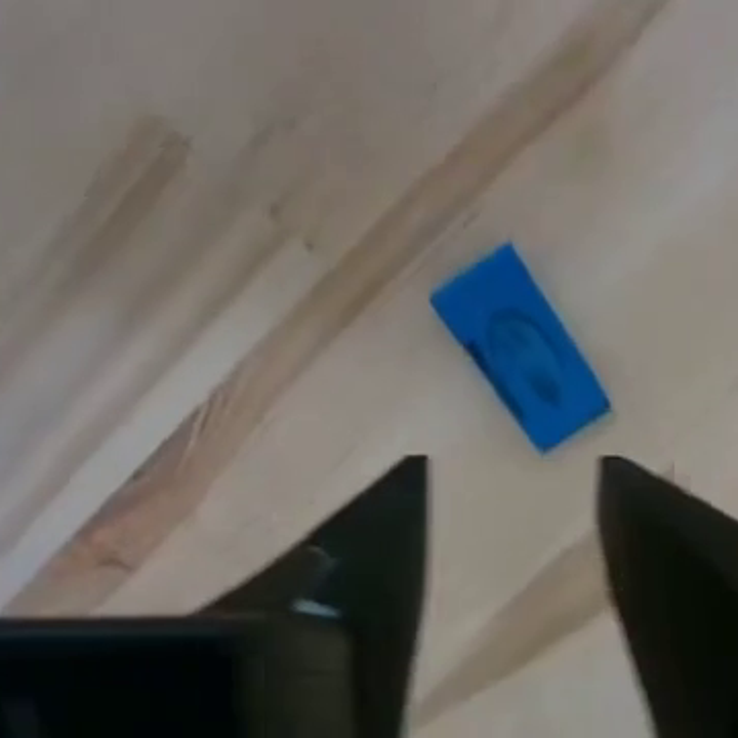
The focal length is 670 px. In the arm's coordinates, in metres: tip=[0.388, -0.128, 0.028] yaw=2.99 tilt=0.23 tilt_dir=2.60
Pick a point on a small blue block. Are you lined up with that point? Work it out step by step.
Small blue block: at (490, 306)
Where the gripper would land: (475, 387)
Gap right in the image: about 0.002 m
Gap up in the image: about 0.020 m
Image right, in the arm's axes = (cos(yaw), sin(yaw)) = (cos(2.99), sin(2.99)) = (-0.989, 0.151)
Image up, in the arm's axes = (-sin(yaw), cos(yaw)) = (-0.151, -0.989)
Move = gap right * image right + gap up * image up = 0.002 * (-0.989, 0.151) + 0.020 * (-0.151, -0.989) = (-0.005, -0.019) m
Goal = tip + move = (0.388, -0.128) + (-0.005, -0.019) = (0.383, -0.147) m
Distance to move = sqrt((-0.005)^2 + (-0.019)^2) = 0.01965 m
Lined up (within 0.02 m)? 0.01965 < 0.02, so yes
